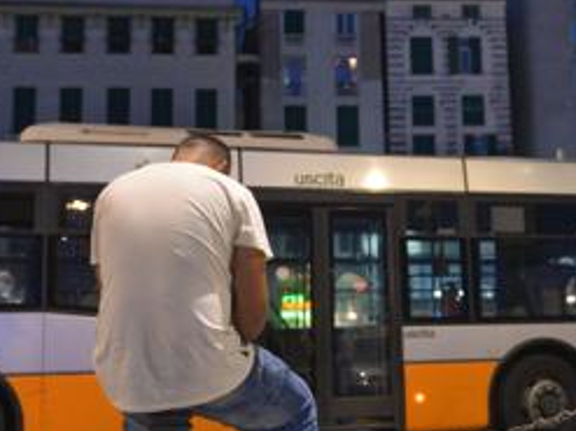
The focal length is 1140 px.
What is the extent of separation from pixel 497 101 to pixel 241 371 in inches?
2306

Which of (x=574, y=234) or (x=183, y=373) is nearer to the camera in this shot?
(x=183, y=373)

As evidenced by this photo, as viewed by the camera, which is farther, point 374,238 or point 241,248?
point 374,238

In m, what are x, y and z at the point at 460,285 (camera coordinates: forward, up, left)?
(11.70, -0.71, -1.76)

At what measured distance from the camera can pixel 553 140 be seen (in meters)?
64.0

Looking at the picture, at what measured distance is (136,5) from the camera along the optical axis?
54363mm

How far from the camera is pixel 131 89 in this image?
54.1 m

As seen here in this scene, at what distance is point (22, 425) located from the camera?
33.1ft

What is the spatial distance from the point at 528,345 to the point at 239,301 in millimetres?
8247

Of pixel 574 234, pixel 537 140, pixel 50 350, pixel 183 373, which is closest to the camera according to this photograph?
pixel 183 373

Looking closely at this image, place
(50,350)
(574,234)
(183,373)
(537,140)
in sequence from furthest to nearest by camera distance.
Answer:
1. (537,140)
2. (574,234)
3. (50,350)
4. (183,373)

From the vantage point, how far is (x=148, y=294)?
398 centimetres

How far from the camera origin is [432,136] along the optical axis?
60.9m

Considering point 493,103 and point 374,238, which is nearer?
point 374,238

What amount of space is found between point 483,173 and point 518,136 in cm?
5691

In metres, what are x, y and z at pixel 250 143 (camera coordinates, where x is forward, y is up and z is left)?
(11.40, 0.72, 0.37)

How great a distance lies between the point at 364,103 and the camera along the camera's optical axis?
5949 centimetres

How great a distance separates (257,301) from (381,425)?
747cm

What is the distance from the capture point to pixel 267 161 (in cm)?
1130

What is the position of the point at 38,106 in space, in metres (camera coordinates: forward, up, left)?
(53.06, 5.11, 11.62)

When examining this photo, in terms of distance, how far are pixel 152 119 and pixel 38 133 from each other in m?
43.2

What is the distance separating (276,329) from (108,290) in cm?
703

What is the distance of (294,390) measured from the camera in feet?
14.1
